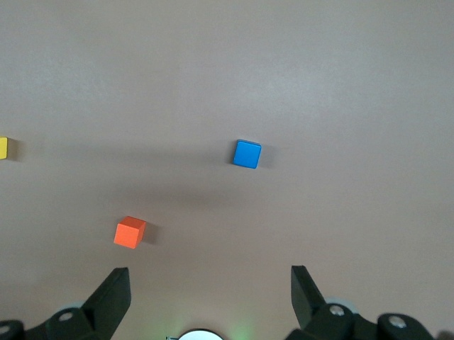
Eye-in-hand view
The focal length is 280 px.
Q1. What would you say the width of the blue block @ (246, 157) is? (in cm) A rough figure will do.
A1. About 5 cm

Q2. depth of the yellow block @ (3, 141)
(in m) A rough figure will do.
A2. About 0.62 m

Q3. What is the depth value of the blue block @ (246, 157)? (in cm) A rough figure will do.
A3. About 57 cm

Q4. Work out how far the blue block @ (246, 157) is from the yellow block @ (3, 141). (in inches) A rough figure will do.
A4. About 22 in

